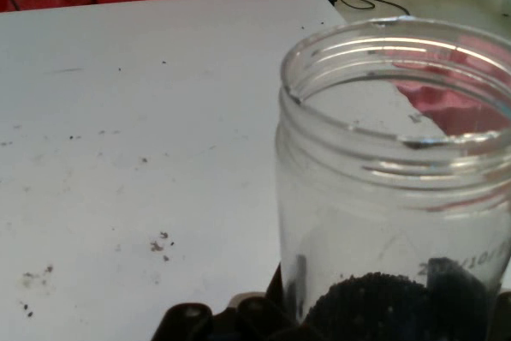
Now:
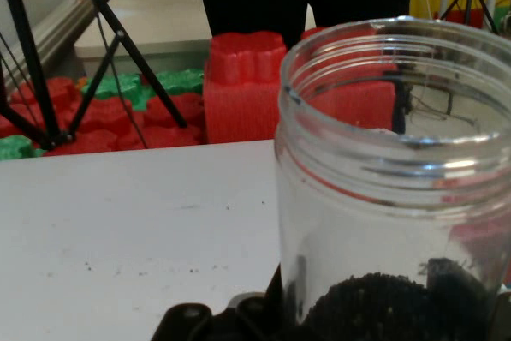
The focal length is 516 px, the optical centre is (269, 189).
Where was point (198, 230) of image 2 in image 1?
[81, 94]
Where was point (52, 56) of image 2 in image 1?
out of view
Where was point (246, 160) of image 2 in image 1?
[143, 20]
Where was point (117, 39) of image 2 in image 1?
out of view
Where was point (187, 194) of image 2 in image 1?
[68, 57]
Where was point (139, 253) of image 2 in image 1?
[4, 122]
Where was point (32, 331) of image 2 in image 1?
out of view
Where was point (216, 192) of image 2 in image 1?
[106, 53]
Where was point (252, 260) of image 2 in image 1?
[151, 124]
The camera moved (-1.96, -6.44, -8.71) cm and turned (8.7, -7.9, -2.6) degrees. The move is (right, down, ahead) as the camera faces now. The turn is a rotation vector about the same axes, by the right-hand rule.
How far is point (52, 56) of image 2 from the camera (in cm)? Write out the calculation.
Match in image 1: out of view, so can't triangulate
Estimated depth ≈ 153.0 cm
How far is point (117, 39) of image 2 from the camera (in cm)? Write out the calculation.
Match in image 1: out of view, so can't triangulate
Estimated depth ≈ 83.9 cm
